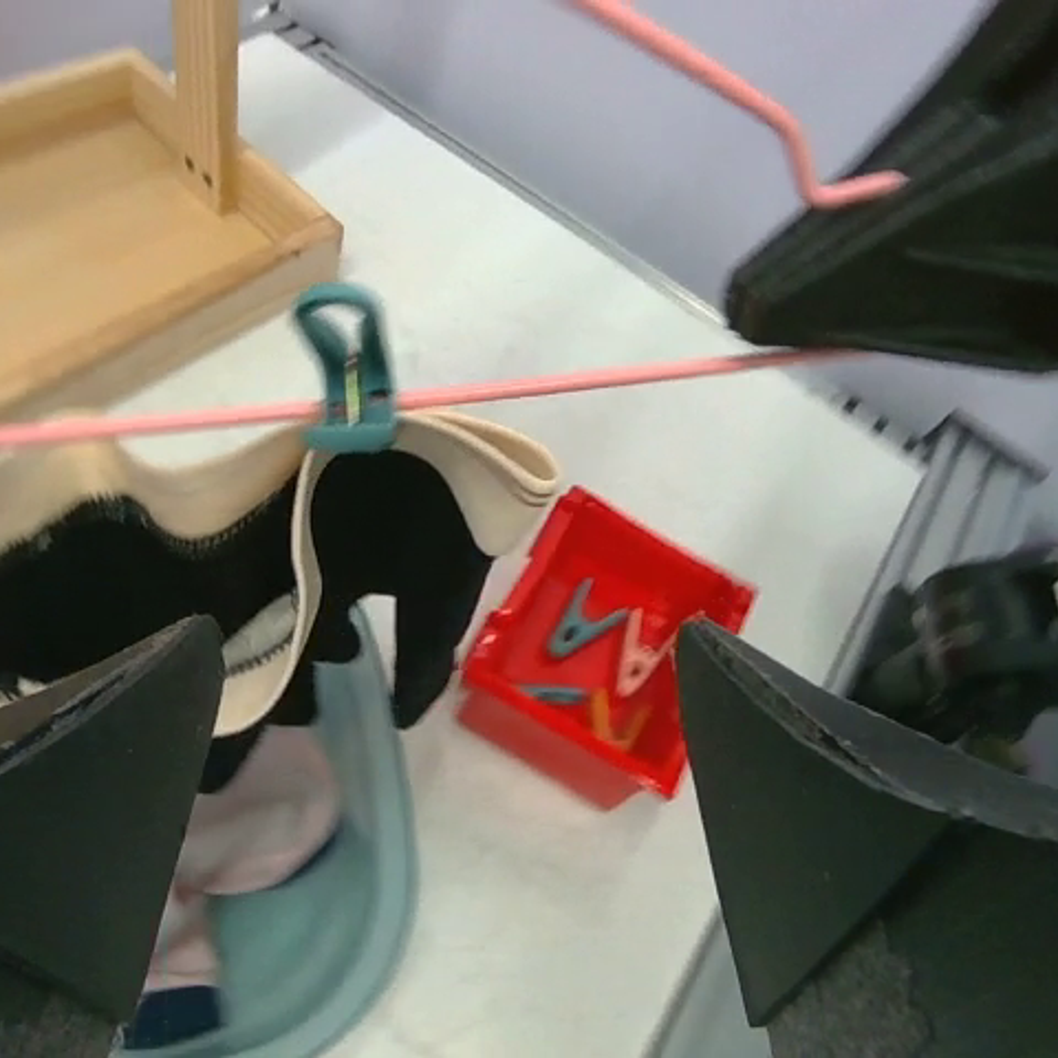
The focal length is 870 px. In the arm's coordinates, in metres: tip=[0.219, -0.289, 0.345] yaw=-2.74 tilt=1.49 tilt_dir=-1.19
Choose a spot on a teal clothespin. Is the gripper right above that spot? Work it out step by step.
Teal clothespin: pixel (360, 391)
Going straight down, the gripper lands at: (291, 943)
Offset right in the picture ≈ -0.020 m (measured in the arm's xy plane; from this camera angle, the point appears right of the landing spot)
Offset up in the picture ≈ 0.061 m
Picture right, in the arm's axes = (cos(yaw), sin(yaw)) = (cos(-2.74), sin(-2.74)) = (-0.920, -0.391)
Picture up, in the arm's axes = (-sin(yaw), cos(yaw)) = (0.391, -0.920)
Move = offset right * picture right + offset up * picture up = -0.020 * (-0.920, -0.391) + 0.061 * (0.391, -0.920) = (0.042, -0.048) m
Goal = tip + move = (0.219, -0.289) + (0.042, -0.048) = (0.261, -0.337) m
Length of the move = sqrt(0.042^2 + (-0.048)^2) = 0.064 m
Lined up (within 0.02 m)? 0.064 >= 0.02, so no
